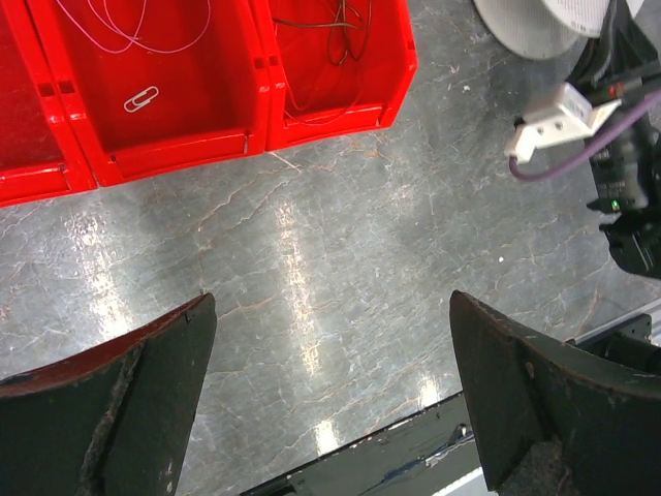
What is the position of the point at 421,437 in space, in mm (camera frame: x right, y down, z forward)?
(100, 223, 476)

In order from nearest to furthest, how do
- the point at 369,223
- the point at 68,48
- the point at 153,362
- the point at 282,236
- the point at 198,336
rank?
the point at 153,362, the point at 198,336, the point at 68,48, the point at 282,236, the point at 369,223

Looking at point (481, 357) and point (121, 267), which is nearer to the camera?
point (481, 357)

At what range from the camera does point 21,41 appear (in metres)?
0.210

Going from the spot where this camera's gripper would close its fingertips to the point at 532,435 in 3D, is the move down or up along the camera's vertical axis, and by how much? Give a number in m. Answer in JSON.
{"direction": "down", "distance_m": 0.021}

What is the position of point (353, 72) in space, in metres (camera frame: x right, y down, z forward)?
(0.015, -0.158, 0.363)

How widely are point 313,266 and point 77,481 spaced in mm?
316

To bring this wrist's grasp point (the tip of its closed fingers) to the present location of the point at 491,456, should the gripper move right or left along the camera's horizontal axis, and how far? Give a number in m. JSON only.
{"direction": "right", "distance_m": 0.044}

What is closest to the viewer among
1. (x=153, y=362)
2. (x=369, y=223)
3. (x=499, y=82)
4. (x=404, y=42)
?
(x=153, y=362)

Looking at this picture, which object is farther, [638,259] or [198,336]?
[638,259]

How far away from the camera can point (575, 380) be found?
0.235 ft

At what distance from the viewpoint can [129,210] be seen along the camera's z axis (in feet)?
1.024

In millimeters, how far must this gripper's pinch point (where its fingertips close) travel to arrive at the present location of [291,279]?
233

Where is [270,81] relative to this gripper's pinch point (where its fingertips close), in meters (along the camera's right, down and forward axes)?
(-0.042, -0.130, 0.117)

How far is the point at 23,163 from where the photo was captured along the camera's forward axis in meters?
0.277

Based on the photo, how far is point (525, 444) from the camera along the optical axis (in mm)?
90

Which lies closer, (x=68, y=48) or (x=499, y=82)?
(x=68, y=48)

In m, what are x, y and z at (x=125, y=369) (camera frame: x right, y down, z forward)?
(-0.045, 0.026, 0.085)

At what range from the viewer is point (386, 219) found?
41.3 centimetres

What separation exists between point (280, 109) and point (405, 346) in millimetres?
287

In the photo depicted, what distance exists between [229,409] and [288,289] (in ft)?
0.401

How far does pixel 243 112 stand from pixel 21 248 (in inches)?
7.35

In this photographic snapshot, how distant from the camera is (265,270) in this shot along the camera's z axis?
1.202 ft

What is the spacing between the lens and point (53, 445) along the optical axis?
0.064 meters

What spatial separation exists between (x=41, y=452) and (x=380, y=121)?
336 mm

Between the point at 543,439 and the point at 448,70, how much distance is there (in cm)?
41.3

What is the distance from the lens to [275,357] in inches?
15.06
